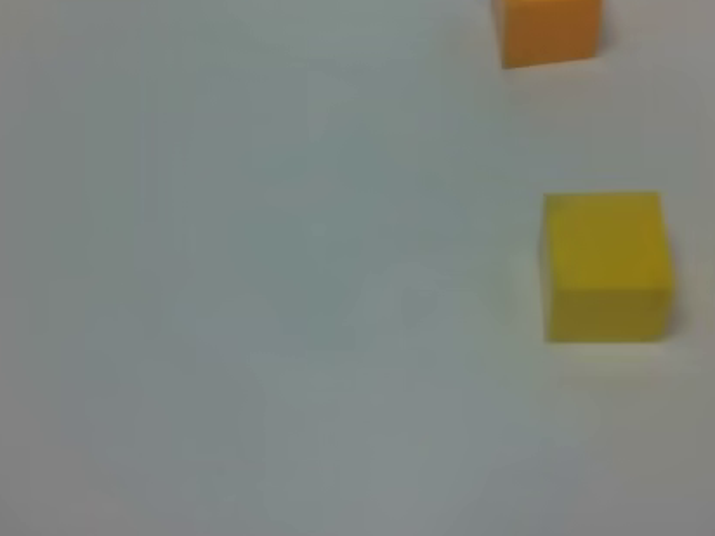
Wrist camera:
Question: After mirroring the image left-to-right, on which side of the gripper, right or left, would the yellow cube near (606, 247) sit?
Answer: left

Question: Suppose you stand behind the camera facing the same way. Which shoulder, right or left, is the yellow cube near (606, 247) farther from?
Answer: left

